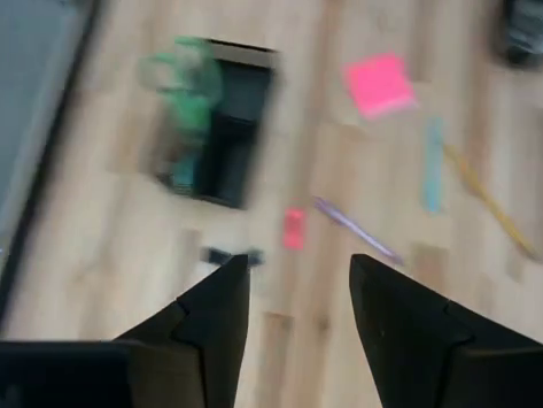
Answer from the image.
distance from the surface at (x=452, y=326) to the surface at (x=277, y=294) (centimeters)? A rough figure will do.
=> about 41cm
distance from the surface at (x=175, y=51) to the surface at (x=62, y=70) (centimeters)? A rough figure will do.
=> about 16cm
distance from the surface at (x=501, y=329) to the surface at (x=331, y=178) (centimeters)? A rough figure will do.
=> about 44cm
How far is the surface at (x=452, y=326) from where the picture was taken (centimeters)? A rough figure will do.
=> about 6cm
